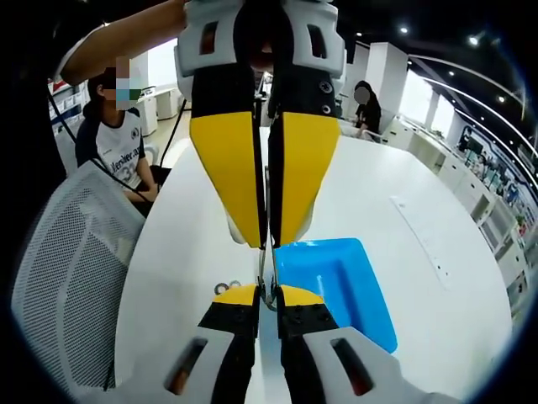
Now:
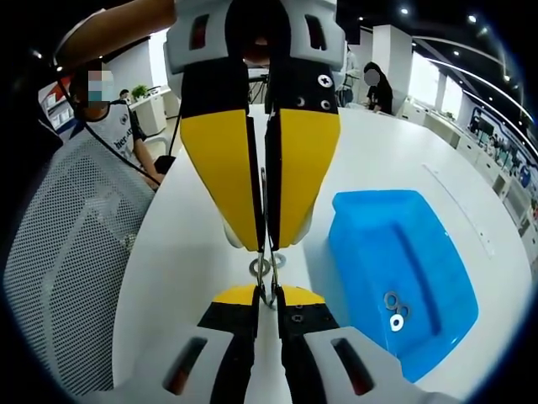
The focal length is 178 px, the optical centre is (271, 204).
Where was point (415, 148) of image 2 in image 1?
[386, 178]
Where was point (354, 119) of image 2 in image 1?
hidden
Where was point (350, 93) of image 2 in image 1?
[340, 110]
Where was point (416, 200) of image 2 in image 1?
[354, 246]
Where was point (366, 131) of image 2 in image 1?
[339, 162]
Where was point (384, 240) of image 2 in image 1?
[323, 274]
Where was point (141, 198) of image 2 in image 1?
[135, 222]
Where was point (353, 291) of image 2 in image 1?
hidden
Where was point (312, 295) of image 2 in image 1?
on the gripper
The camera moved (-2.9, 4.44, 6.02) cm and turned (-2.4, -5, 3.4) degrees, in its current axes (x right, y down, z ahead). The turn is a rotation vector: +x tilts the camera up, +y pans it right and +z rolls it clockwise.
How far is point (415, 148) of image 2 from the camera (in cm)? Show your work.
Match in image 1: (386, 178)
Lens distortion: too large to triangulate
Depth ≈ 38.5 cm
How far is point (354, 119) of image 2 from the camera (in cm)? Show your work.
Match in image 1: hidden, so can't triangulate
Depth ≈ 51.4 cm
